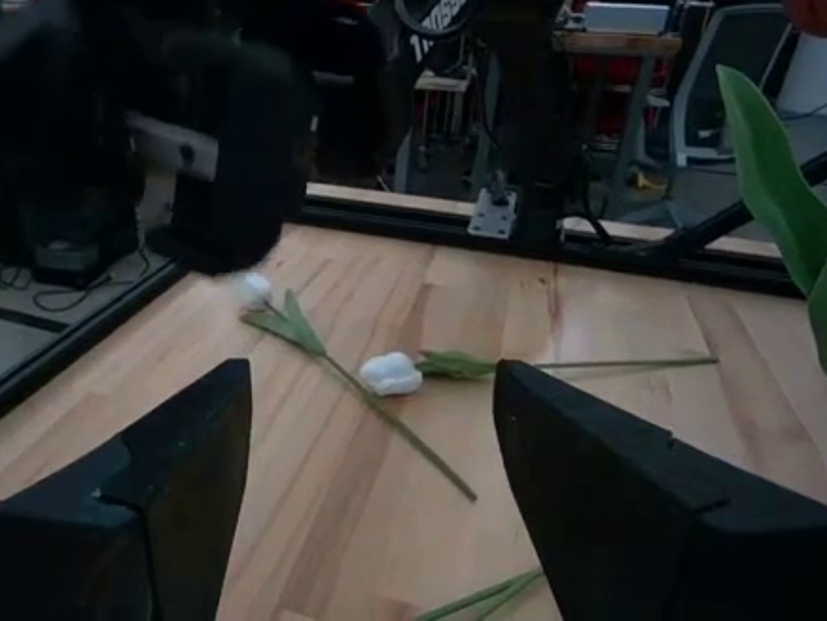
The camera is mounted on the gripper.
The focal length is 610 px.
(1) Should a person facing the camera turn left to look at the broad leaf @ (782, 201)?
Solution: yes
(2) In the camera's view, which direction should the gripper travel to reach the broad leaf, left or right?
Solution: right
